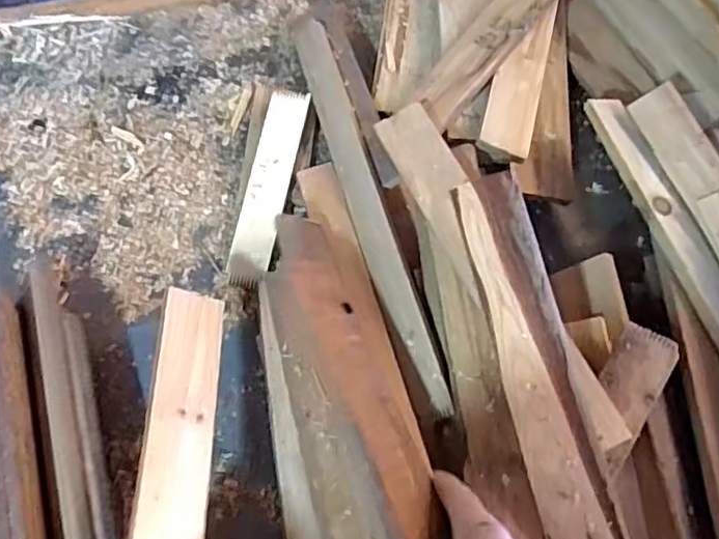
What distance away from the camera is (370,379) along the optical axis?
0.563 m

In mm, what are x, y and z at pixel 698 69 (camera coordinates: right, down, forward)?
(389, -229, 729)

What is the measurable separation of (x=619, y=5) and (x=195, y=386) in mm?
682

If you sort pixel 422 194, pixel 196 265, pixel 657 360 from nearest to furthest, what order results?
pixel 657 360, pixel 422 194, pixel 196 265

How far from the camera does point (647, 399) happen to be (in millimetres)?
541

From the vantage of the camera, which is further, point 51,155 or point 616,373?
point 51,155

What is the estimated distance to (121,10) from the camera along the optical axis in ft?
2.628

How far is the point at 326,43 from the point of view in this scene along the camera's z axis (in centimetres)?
77.3

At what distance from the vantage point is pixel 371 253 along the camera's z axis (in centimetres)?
67.1

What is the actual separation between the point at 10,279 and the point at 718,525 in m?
0.710

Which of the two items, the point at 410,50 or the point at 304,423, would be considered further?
the point at 410,50

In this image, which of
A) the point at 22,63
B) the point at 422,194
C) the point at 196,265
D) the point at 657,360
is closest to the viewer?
the point at 657,360

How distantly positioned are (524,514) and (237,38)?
0.661 m

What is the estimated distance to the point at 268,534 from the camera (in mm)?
616

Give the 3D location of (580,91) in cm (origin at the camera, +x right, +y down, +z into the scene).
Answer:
(28.1, -22.6, 81.0)

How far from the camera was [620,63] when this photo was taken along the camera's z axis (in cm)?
81.0

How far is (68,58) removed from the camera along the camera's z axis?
80.4cm

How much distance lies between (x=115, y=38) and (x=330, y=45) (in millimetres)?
284

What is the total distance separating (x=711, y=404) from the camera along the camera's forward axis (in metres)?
0.540

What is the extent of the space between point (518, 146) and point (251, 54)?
1.222ft

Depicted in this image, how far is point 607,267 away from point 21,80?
719 mm

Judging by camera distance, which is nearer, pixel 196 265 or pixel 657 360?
pixel 657 360

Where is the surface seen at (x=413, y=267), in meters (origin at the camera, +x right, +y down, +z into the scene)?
(0.058, -0.002, 0.685)
